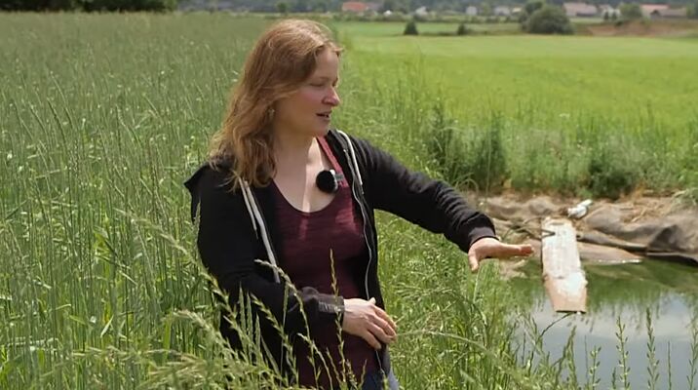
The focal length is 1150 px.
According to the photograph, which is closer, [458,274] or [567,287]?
[458,274]

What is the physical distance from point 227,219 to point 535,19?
45.8m

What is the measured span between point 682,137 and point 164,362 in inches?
401

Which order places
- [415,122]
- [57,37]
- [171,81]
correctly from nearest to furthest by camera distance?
[171,81], [415,122], [57,37]

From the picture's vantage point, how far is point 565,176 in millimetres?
10930

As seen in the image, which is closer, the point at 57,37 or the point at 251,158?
the point at 251,158

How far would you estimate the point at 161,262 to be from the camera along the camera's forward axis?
304 cm

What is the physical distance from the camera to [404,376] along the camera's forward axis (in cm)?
318

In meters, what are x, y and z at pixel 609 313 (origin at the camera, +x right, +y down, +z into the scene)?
(1.71, 0.78, 7.54)

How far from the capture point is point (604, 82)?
19.6m

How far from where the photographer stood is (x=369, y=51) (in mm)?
25859

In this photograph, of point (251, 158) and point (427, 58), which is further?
point (427, 58)

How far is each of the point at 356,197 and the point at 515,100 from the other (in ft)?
46.8

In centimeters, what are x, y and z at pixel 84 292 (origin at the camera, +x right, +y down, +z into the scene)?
(-64, 23, 276)

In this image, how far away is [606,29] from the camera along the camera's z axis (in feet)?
152

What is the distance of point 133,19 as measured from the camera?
62.1 feet

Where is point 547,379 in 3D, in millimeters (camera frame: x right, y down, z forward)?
(393, 366, 2271)

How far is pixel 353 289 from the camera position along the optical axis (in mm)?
2588

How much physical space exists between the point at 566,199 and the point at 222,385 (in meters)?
9.01

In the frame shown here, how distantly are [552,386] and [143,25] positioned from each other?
15.7 metres

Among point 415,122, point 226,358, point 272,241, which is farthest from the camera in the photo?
point 415,122

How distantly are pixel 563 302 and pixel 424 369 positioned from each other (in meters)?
4.78

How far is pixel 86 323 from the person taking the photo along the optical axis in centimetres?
265
